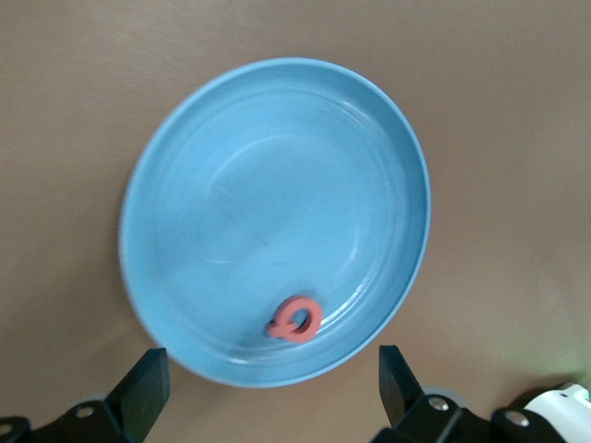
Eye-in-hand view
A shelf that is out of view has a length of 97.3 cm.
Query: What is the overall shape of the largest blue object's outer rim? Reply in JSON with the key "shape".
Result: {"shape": "round"}
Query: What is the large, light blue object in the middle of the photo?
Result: It is a plate.
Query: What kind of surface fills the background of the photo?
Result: A plain brown surface
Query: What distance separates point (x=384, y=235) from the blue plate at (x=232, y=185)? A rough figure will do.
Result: 12 cm
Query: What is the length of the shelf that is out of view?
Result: The shelf is 97.3 cm long.
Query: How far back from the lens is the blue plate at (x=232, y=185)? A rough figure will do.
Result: 21 cm
